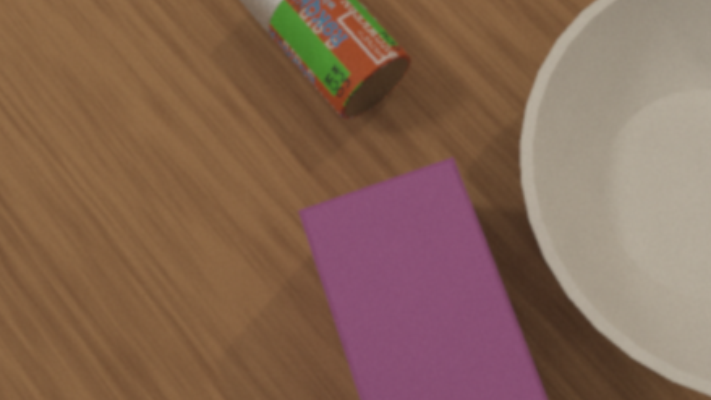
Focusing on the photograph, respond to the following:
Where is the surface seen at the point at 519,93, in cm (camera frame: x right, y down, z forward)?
(4.9, -3.2, 23.0)

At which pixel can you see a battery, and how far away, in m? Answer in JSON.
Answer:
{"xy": [323, 26], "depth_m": 0.211}

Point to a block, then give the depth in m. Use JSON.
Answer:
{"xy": [421, 311], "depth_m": 0.170}

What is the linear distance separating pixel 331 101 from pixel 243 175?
3.6 centimetres

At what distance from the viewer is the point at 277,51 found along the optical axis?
0.780ft

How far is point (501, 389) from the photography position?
165 mm

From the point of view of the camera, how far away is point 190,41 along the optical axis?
9.46 inches

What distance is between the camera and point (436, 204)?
0.575 ft

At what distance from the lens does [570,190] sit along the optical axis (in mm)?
209

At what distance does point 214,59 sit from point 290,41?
3.4cm

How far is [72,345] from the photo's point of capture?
221 millimetres

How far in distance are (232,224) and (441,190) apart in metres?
0.08

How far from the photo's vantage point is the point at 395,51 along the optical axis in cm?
21.1

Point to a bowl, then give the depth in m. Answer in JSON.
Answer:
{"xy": [710, 174], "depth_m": 0.216}

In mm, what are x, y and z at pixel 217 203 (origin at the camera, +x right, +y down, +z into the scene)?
(-41, 1, 228)

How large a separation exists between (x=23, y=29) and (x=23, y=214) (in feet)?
0.20

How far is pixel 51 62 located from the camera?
0.793ft
